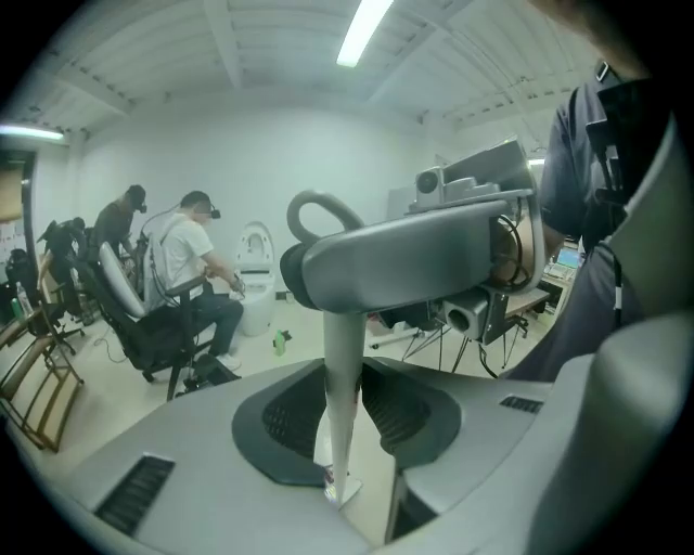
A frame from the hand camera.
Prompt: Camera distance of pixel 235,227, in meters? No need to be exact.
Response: 1.7m

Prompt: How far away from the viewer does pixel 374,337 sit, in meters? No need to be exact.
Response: 1.4m

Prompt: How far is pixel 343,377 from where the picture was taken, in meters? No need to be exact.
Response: 0.1m

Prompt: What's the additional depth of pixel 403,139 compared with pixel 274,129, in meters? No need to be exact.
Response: 0.4m

